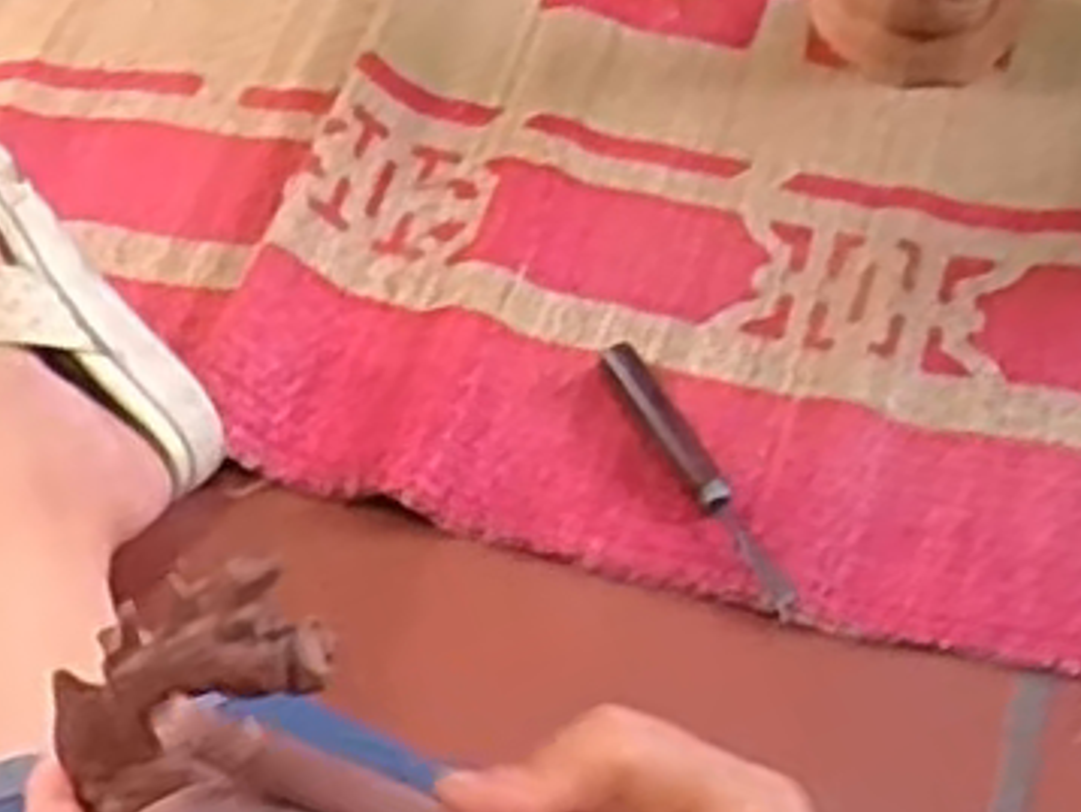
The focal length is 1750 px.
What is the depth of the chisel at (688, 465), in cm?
87.8
